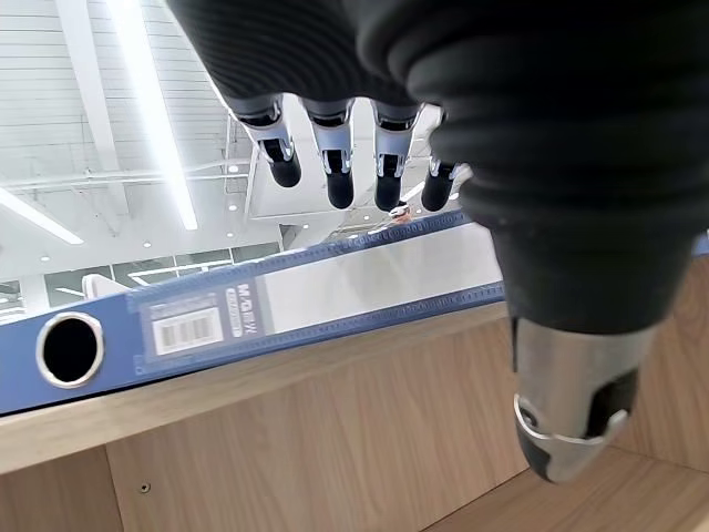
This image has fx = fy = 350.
How far back from point (585, 196) is point (534, 340) along the optical axis (inches)?
Answer:
1.0 inches
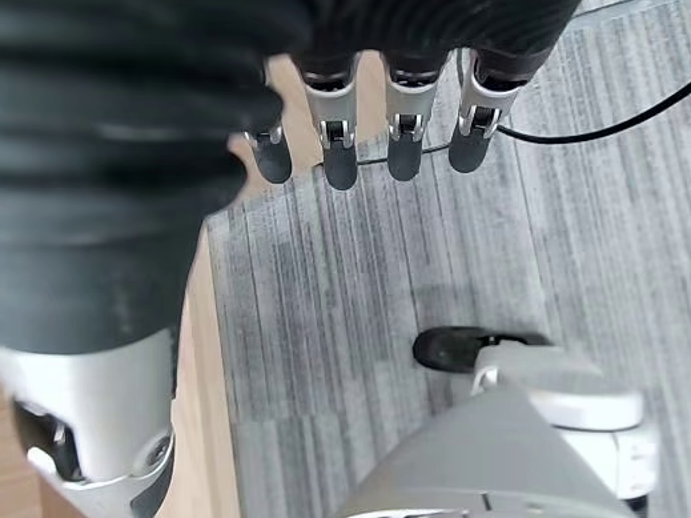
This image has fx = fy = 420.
How far back from point (25, 420) is point (373, 285) along the optical axis (inches)?
Answer:
22.7 inches
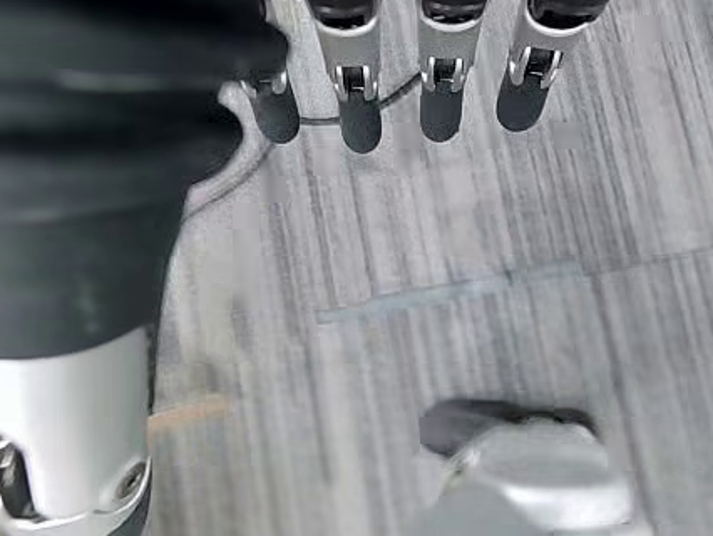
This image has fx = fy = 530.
How far back from point (94, 235) is point (655, 2) along the optical axis (inches)?
Answer:
20.1 inches
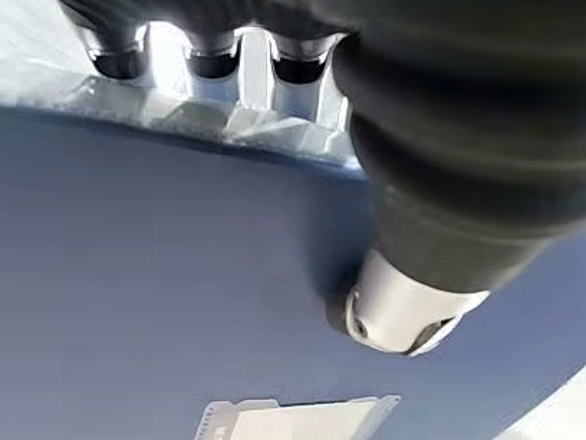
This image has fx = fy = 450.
How far back from point (342, 186) is point (155, 406) along the optical axis (inches)?
Answer:
0.9 inches
